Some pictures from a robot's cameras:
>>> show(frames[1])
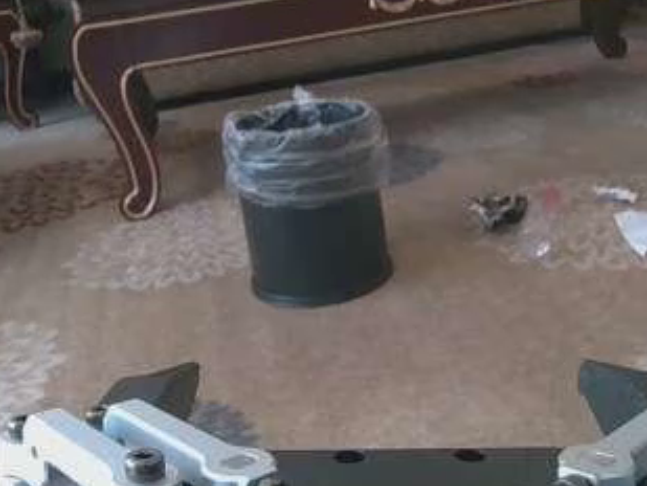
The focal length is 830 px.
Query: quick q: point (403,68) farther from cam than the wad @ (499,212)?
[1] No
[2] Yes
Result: [2] Yes
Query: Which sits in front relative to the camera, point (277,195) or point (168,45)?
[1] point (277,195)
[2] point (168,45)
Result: [1] point (277,195)
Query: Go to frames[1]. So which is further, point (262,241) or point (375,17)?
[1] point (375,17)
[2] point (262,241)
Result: [1] point (375,17)
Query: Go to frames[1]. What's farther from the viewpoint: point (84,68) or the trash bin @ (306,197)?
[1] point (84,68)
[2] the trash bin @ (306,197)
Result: [1] point (84,68)
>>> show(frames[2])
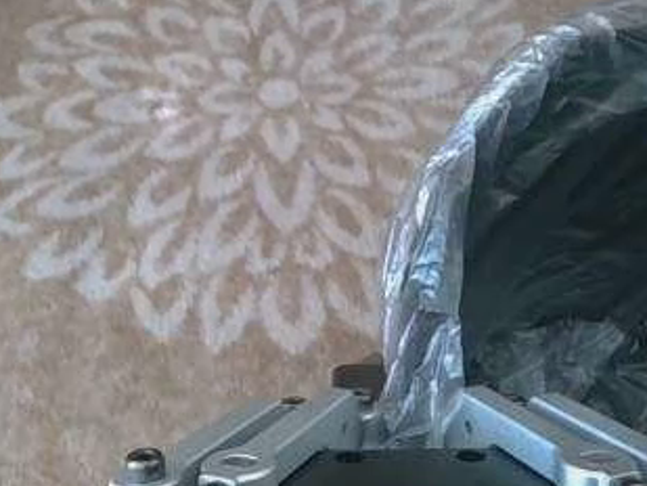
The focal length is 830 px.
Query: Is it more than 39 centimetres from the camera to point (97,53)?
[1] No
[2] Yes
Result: [2] Yes
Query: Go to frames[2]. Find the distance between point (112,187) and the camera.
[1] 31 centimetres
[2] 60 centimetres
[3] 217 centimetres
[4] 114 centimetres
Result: [2] 60 centimetres
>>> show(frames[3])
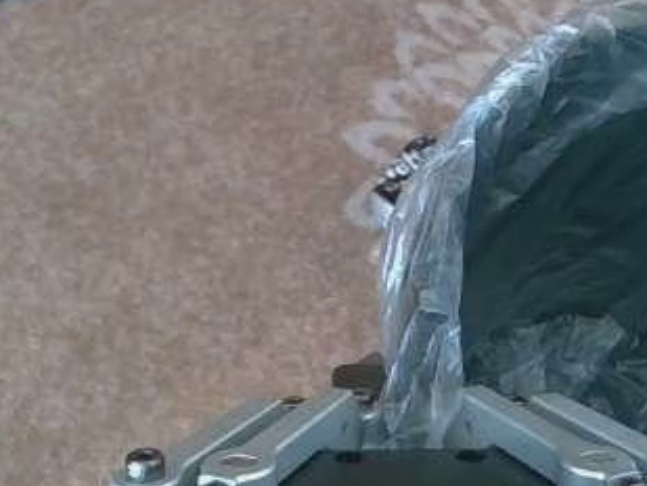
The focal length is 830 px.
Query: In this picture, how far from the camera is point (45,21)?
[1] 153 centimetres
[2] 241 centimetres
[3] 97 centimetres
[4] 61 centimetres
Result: [4] 61 centimetres
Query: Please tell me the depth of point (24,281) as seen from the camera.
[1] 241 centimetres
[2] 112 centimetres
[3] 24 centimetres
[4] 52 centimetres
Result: [4] 52 centimetres
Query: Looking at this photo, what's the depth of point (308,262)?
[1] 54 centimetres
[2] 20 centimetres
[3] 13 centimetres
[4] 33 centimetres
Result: [1] 54 centimetres
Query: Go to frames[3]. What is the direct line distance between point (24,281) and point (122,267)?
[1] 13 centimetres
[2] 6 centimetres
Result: [2] 6 centimetres
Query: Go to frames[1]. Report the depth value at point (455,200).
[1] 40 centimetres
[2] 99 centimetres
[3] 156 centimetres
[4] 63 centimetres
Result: [3] 156 centimetres
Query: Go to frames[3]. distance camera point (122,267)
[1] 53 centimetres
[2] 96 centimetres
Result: [1] 53 centimetres
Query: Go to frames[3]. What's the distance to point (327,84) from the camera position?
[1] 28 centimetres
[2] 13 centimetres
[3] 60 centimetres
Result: [3] 60 centimetres
